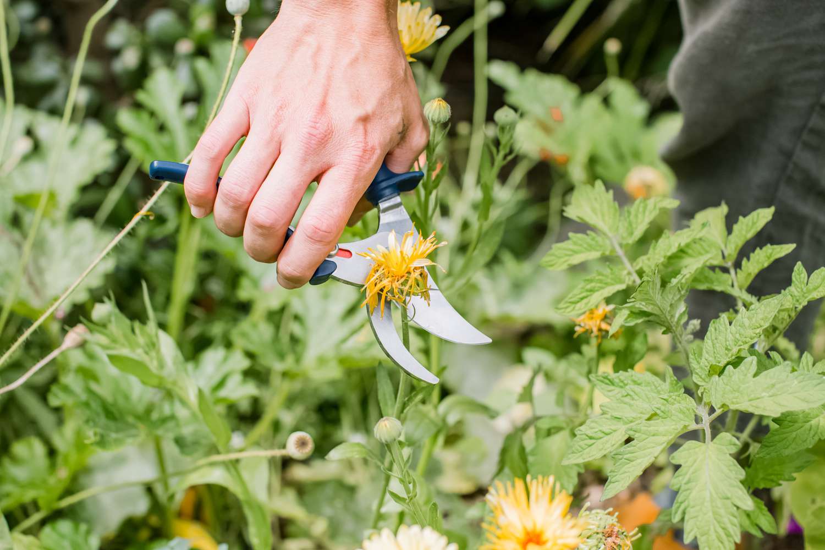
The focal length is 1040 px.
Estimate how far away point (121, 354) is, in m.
0.569
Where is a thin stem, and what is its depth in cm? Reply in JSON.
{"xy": [140, 483], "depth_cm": 60.5}
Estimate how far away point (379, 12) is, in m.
0.508
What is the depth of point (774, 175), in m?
0.661
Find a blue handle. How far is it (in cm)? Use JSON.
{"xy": [181, 174], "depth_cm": 50.5}
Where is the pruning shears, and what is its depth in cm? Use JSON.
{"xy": [359, 270], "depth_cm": 51.3}
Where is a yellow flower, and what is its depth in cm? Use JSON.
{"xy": [399, 270], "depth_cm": 48.4}
